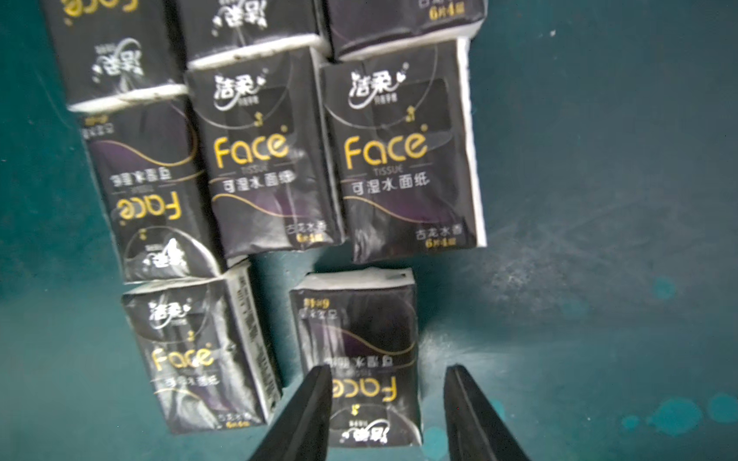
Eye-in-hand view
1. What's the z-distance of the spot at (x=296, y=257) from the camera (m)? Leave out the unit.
0.132
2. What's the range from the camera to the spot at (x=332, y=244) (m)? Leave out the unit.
0.106
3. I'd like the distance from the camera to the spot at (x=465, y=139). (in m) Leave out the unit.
0.098
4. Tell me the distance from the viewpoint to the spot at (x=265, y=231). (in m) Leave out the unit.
0.106
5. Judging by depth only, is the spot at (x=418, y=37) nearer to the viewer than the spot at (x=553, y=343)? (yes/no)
Yes
